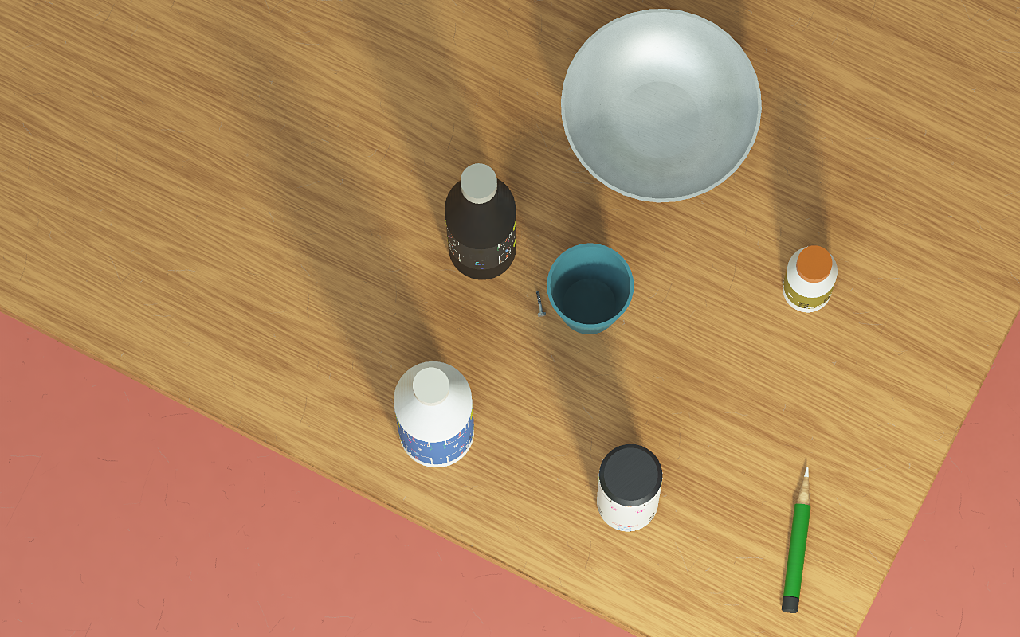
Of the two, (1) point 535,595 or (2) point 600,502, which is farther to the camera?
(1) point 535,595

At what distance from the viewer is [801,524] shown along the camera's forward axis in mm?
3517

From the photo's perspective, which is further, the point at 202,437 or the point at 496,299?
the point at 202,437

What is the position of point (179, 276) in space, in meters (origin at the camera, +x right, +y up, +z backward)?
(-0.290, 0.037, -3.582)

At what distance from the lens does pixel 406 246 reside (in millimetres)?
3587

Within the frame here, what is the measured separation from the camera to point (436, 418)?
3391 millimetres

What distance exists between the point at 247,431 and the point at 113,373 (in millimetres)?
701

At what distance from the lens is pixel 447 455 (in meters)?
3.499

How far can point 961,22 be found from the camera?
11.903ft

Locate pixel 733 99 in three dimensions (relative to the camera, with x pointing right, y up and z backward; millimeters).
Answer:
(197, 192, -3594)

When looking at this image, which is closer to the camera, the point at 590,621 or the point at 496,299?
the point at 496,299

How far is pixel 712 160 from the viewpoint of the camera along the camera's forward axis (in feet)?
11.770

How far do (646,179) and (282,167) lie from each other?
32.1cm

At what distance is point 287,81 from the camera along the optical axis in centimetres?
362.0

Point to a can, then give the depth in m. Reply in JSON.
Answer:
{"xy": [629, 487], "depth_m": 3.403}

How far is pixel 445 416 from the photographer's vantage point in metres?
3.392

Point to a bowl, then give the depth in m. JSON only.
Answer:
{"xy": [661, 105], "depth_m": 3.609}

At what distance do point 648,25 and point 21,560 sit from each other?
0.997 m

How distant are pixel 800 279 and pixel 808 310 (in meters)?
0.073
